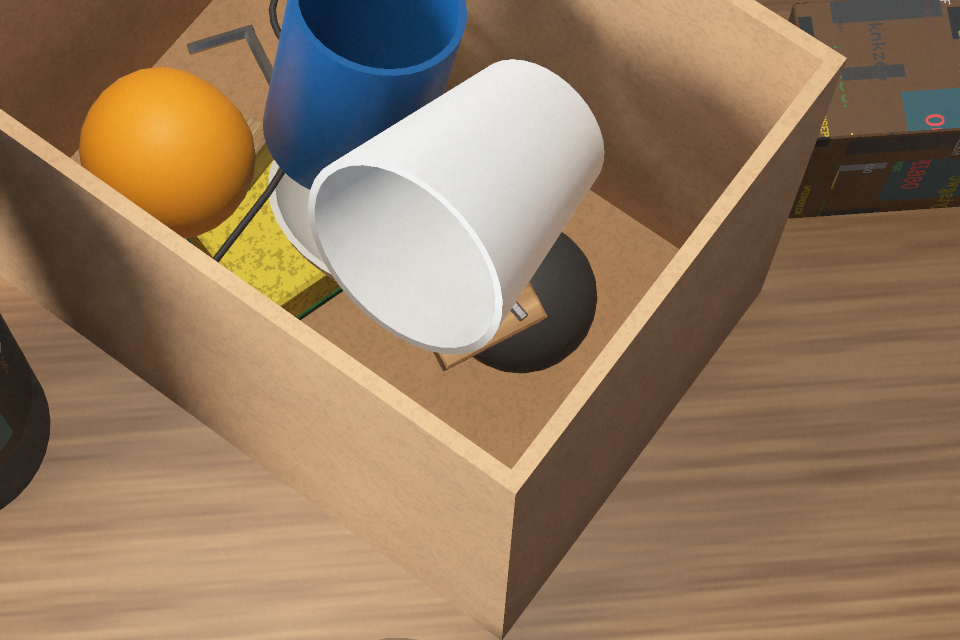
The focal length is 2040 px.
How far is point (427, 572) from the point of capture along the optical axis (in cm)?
85.2

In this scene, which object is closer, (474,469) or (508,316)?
(474,469)

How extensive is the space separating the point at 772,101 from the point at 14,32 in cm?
30.9

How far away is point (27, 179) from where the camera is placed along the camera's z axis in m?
0.743

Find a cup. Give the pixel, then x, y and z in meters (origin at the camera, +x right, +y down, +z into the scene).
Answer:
(488, 174), at (0.003, -0.050, 0.702)

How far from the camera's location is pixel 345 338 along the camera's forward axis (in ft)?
2.999

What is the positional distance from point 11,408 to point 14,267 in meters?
0.085

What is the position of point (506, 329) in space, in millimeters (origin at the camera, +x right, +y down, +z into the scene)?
(10, 4, 777)

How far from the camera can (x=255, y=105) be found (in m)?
0.956

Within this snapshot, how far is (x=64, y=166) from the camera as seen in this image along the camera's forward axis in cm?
70.4

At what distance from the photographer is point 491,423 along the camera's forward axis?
2.953 feet

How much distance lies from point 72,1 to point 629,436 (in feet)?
0.972

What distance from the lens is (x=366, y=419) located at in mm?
709

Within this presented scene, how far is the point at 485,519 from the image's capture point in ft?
2.347

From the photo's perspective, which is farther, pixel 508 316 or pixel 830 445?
pixel 830 445

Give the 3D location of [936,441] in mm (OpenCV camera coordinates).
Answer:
(202, 54, 902)

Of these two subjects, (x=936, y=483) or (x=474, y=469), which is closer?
(x=474, y=469)

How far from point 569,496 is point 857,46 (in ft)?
0.810
